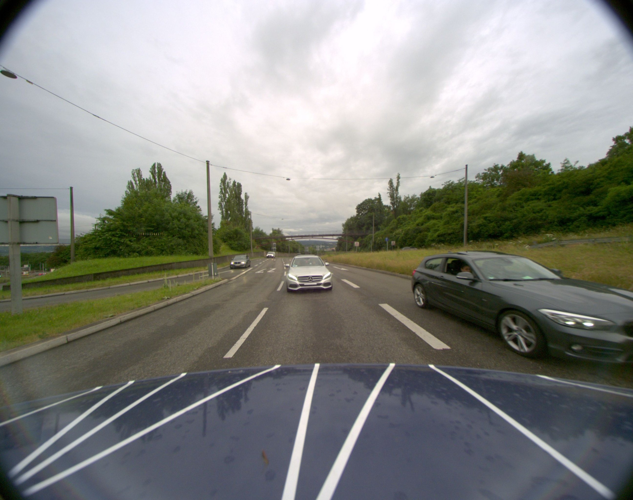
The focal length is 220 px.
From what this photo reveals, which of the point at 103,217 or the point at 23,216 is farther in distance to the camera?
the point at 103,217

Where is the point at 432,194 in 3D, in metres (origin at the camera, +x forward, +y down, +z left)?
(65.84, -17.14, -33.99)

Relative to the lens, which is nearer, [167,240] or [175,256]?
[175,256]

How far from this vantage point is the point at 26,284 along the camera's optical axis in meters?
16.0

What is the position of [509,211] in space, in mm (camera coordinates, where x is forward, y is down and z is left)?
(25867, -4824, -22349)

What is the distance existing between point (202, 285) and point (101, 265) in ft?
47.1

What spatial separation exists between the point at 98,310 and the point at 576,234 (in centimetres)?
3125

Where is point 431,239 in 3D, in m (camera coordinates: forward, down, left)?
(37.95, -2.17, -19.48)

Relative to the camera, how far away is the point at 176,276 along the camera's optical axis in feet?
58.3

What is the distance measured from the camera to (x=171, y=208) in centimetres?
2768

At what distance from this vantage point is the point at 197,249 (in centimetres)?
2819

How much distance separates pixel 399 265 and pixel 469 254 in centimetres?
367

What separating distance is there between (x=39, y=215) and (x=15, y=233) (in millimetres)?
801

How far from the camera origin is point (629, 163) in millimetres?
18923

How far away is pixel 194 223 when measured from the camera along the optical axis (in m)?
27.6

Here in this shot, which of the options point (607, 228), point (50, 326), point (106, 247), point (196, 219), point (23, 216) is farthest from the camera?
point (196, 219)

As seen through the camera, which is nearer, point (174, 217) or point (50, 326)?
point (50, 326)

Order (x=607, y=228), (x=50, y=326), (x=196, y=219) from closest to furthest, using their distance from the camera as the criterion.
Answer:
1. (x=50, y=326)
2. (x=607, y=228)
3. (x=196, y=219)

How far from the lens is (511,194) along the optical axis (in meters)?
29.8

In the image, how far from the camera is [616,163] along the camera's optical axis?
20031 millimetres

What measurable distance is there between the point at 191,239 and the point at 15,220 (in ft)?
70.8

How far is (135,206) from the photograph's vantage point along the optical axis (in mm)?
27912

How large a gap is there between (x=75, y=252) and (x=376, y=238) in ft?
182
